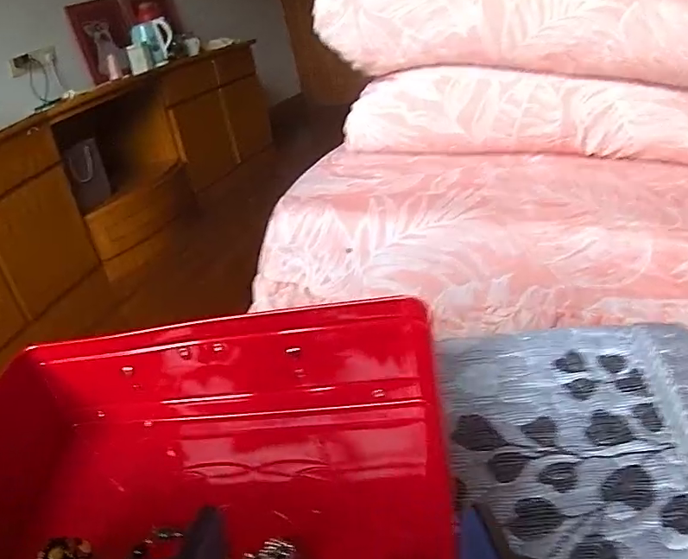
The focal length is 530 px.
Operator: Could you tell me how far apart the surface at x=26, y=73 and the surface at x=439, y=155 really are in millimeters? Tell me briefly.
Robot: Around 2004 mm.
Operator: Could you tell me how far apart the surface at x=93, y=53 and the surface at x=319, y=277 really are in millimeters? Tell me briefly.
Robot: Around 2231 mm.
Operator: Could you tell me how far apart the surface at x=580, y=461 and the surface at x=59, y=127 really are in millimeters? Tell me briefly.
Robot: Around 2040 mm.
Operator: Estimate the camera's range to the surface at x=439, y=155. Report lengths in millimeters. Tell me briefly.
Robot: Around 825 mm.
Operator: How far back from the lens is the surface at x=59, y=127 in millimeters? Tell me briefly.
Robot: Approximately 1745 mm.
